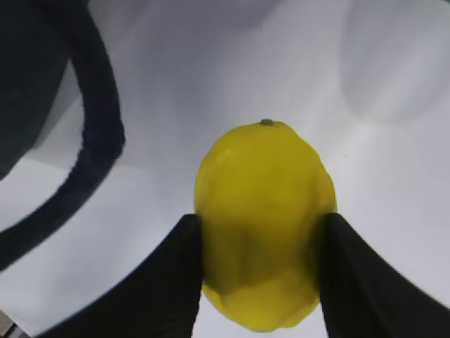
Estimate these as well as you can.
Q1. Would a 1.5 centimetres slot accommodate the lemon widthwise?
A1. no

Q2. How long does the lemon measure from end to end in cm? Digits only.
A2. 6

